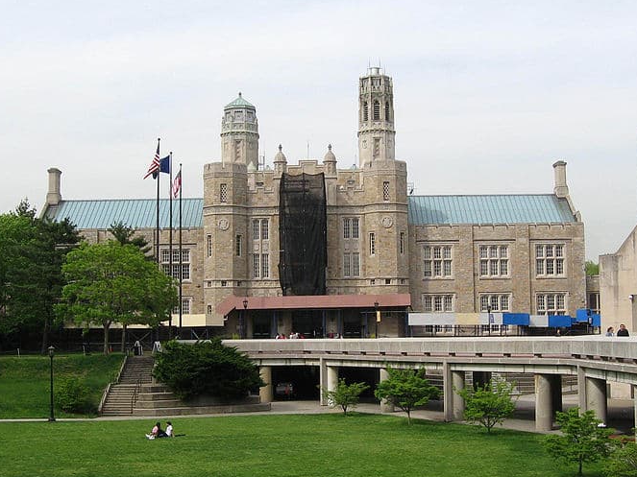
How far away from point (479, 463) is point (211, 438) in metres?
13.1

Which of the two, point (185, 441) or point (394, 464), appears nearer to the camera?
point (394, 464)

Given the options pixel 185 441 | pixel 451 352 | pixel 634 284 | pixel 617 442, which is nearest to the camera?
pixel 617 442

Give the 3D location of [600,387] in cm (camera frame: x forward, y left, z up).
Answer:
(4138, -1187, -626)

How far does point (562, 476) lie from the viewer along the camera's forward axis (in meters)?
30.9

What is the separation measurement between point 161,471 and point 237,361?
23.3 meters

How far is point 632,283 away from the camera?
6451 centimetres

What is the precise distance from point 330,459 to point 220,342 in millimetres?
24842

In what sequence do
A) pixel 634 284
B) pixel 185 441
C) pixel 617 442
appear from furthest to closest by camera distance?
pixel 634 284 → pixel 185 441 → pixel 617 442

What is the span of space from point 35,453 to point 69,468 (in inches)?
171

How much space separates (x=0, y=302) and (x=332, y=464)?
53104 mm

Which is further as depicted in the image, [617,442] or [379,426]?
[379,426]

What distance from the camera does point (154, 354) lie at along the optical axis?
6429 cm

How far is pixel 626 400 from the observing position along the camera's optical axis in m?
58.9

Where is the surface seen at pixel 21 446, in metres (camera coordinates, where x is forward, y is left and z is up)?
(39.11, 11.63, -8.17)

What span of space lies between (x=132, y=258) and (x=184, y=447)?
1153 inches

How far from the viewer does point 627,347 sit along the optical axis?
35.6 m

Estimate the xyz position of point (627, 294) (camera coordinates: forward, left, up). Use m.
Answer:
(65.38, -20.52, -3.70)

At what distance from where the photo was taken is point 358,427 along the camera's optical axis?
151ft

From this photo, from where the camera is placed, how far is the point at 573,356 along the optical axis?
43.1 m

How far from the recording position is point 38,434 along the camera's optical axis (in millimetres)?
43807

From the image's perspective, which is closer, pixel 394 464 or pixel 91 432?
pixel 394 464

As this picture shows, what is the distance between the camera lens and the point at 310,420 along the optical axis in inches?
1960
